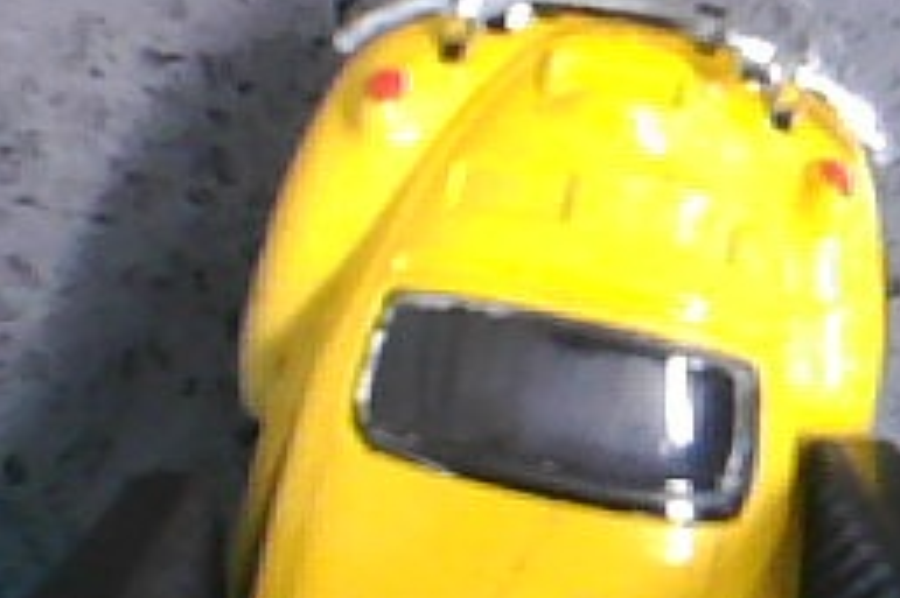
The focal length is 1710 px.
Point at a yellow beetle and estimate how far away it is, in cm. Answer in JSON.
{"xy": [572, 288], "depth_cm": 11.3}
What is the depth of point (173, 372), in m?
0.166
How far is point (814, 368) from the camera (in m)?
0.118
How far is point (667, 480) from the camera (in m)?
0.111
